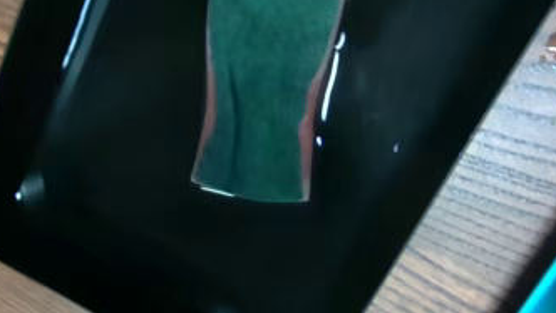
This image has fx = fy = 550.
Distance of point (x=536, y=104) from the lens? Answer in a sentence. It's 25.2 centimeters away.
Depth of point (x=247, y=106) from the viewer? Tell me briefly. About 23.3 centimeters.
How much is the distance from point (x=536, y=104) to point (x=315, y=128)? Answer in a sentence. I'd say 9.5 centimeters.
